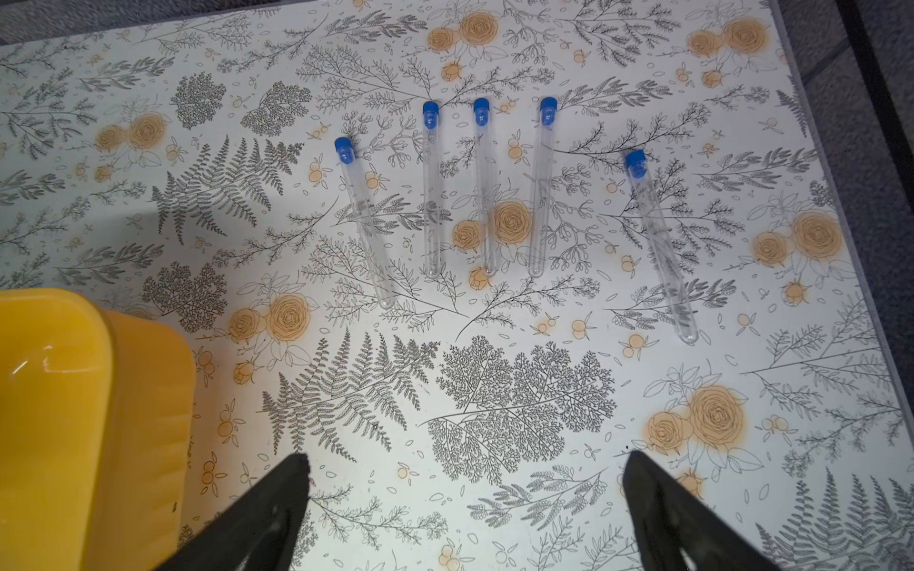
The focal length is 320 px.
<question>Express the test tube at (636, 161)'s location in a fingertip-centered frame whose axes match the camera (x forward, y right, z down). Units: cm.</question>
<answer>(18.8, 15.4, -15.5)</answer>
